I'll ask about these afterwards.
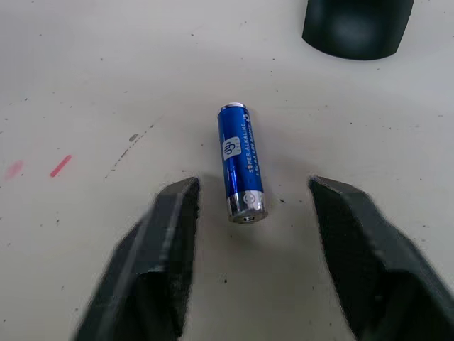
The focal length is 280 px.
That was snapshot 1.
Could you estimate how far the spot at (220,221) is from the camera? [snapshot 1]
Maybe 102 mm.
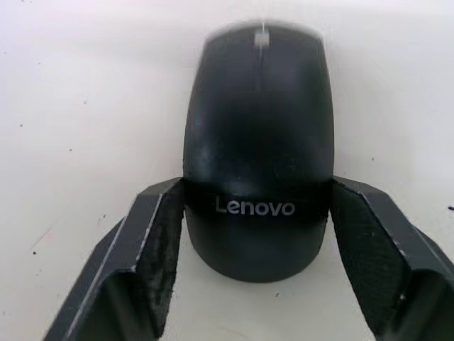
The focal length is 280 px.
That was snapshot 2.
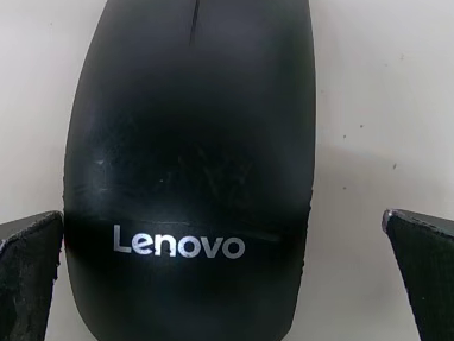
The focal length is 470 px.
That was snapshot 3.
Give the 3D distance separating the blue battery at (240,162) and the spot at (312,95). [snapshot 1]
Looks like 56 mm.
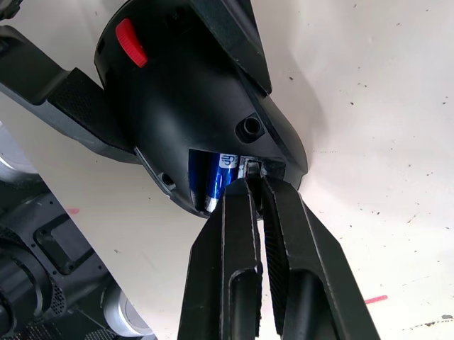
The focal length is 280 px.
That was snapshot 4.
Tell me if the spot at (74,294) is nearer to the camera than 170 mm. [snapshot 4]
no
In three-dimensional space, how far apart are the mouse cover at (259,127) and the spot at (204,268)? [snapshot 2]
Around 53 mm, point to point.
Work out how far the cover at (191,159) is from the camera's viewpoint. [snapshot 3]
Roughly 92 mm from the viewpoint.
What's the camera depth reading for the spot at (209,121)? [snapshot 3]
96 mm or so.
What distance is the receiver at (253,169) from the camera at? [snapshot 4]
It's 105 mm away.
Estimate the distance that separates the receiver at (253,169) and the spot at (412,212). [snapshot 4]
My estimate is 70 mm.
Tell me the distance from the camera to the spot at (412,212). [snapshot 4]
115 mm.
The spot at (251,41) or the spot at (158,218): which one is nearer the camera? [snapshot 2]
The spot at (158,218), it seems.
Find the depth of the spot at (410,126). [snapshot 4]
The spot at (410,126) sits about 105 mm away.
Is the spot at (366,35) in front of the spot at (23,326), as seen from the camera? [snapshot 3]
no
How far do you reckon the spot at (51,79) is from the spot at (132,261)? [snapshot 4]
Looks like 110 mm.
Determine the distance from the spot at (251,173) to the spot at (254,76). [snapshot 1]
It comes to 61 mm.
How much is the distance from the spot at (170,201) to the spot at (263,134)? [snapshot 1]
approx 62 mm
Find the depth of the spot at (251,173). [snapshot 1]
It's roughly 101 mm from the lens.
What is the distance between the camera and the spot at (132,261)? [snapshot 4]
Roughly 164 mm.
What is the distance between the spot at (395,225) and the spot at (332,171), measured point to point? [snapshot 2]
I'd say 39 mm.
